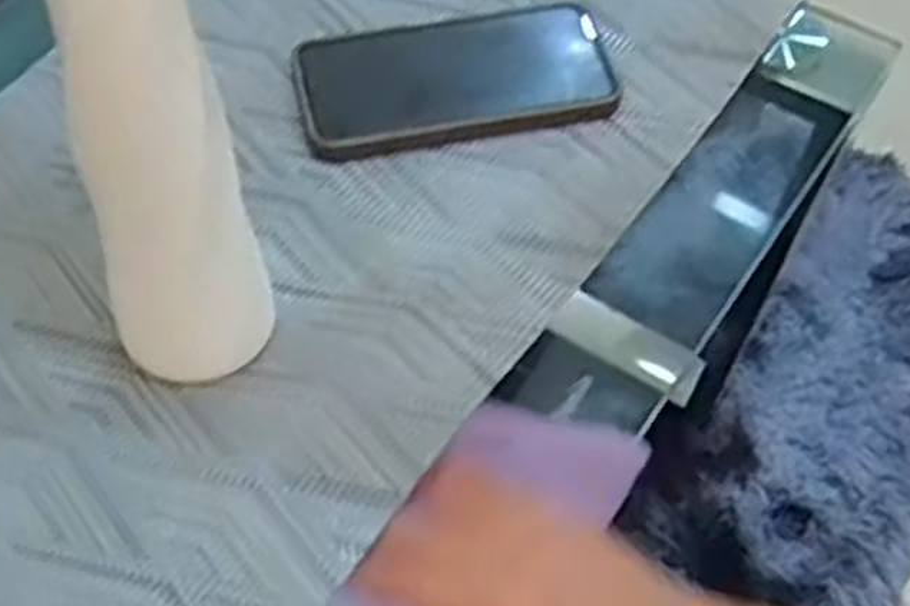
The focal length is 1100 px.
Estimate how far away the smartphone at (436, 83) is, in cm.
60.2
